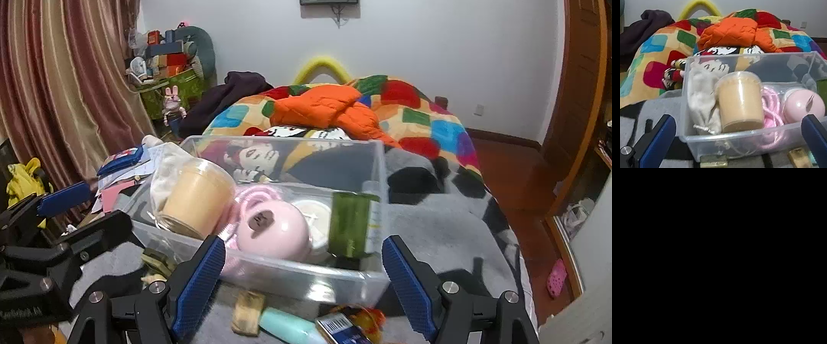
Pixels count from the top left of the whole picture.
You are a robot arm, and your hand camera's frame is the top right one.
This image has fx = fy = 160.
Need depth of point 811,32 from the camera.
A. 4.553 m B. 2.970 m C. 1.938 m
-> C.
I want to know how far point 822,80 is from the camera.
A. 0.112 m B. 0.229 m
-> B.
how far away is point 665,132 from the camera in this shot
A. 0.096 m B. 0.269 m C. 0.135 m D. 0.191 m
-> A.
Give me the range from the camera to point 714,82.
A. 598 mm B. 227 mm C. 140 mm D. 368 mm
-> B.
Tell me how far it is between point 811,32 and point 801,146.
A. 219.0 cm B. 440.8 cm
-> A.
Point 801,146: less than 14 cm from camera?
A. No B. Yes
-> A.
